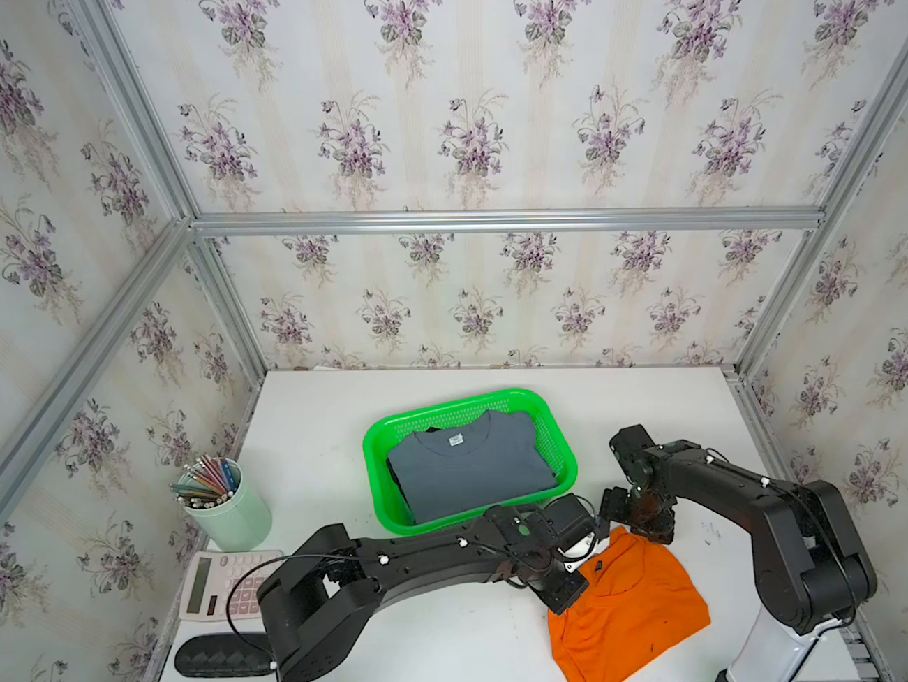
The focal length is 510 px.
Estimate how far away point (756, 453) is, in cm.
109.1
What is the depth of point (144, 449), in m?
0.894
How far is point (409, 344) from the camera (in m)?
1.217
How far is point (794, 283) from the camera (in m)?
1.064
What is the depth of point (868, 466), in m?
0.906
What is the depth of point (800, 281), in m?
1.055
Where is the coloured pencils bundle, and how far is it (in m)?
(211, 481), 0.883 m
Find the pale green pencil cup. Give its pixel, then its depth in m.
(216, 492), 0.892 m
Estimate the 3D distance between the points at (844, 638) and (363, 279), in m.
1.111
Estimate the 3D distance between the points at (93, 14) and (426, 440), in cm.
81.0
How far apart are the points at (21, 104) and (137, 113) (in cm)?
18.9
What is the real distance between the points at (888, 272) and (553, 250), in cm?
58.0
